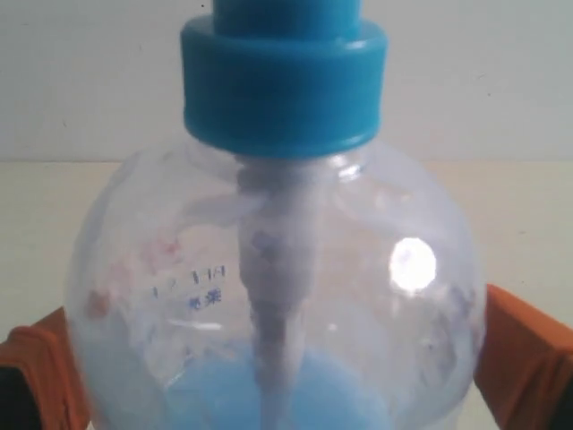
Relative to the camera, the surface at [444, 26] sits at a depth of 43.2 cm.
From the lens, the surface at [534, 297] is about 31.9 cm away.
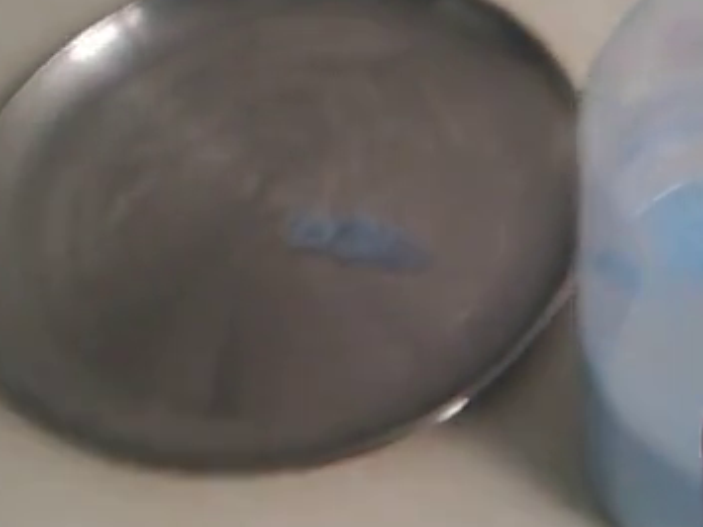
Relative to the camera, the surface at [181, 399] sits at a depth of 35.4 cm.
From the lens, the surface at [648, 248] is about 17.5 cm away.
